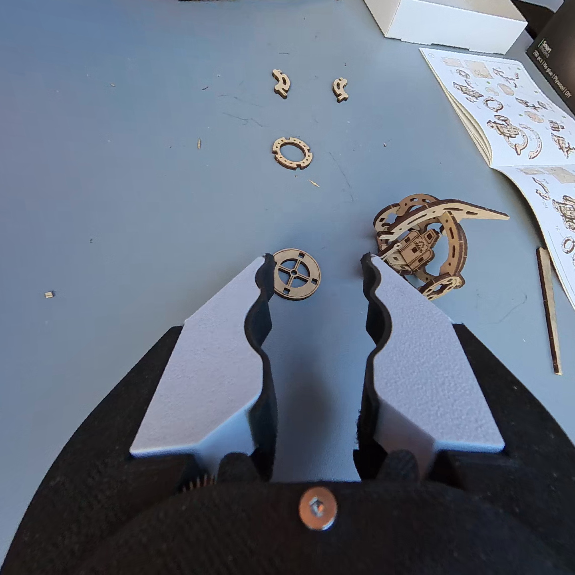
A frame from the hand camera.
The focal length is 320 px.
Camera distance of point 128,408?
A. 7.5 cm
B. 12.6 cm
A. 7.5 cm
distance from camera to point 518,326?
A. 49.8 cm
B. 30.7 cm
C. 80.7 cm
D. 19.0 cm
D. 19.0 cm
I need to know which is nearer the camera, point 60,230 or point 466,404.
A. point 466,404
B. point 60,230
A. point 466,404
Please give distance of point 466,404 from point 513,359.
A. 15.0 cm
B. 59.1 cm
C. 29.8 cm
A. 15.0 cm
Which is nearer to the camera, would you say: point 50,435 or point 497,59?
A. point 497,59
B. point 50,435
B. point 50,435
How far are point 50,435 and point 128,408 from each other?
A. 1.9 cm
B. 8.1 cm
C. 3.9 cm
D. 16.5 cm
B. 8.1 cm
